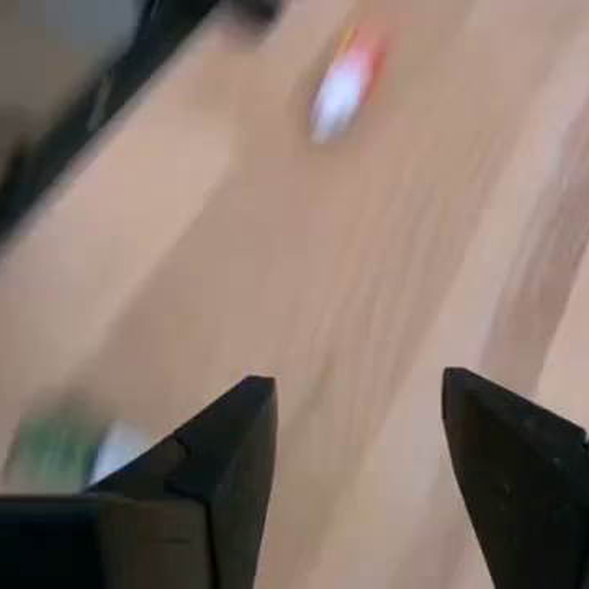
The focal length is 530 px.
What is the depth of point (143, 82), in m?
0.204
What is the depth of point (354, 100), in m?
0.209
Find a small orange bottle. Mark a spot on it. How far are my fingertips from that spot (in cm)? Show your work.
Where the fingertips would meet: at (361, 387), depth ≈ 10.9 cm
Small orange bottle: at (344, 82), depth ≈ 21.0 cm
Ahead = object depth - fingertip depth = 21.0 - 10.9 = 10.1 cm
Right of the fingertips ≈ 0.3 cm
Down from the fingertips ≈ -10.4 cm
Total distance = sqrt(ahead^2 + right^2 + down^2) = sqrt(10.1^2 + 0.3^2 + (-10.4)^2) = 14.5 cm
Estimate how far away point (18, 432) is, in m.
0.157
